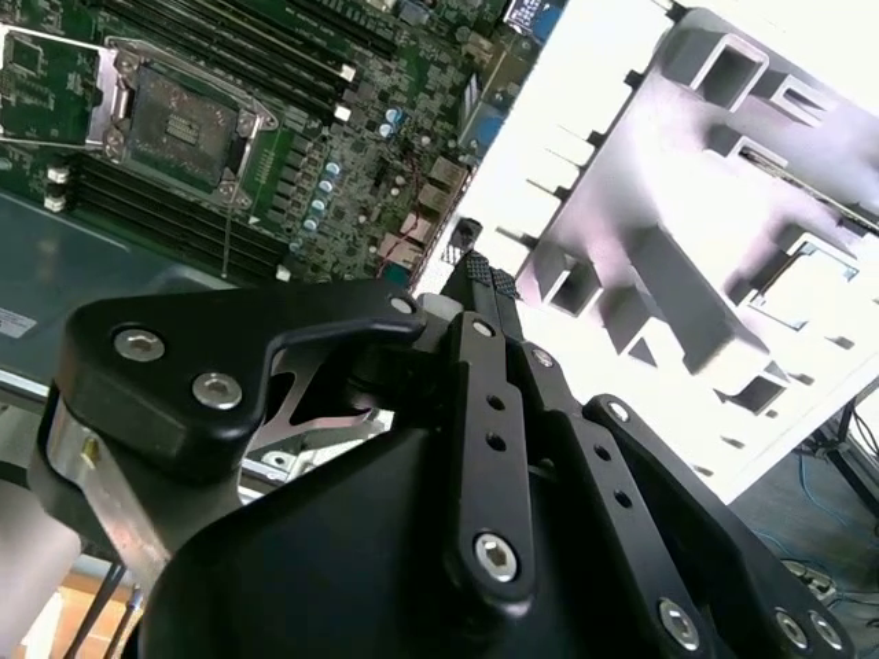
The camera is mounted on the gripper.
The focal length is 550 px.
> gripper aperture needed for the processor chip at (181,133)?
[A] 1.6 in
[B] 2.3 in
B
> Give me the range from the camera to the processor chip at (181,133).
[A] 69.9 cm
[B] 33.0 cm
B
